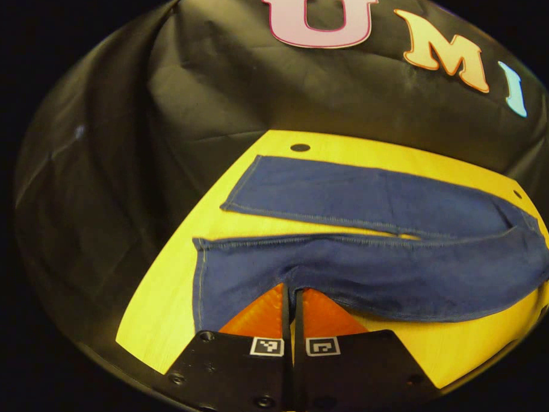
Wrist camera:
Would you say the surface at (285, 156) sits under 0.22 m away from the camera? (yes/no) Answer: No
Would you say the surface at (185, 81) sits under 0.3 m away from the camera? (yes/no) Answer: No
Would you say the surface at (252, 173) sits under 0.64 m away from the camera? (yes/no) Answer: Yes
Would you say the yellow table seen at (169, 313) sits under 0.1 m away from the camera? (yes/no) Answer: No
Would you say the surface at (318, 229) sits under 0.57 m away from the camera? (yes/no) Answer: Yes
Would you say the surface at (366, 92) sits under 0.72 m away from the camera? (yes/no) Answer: Yes
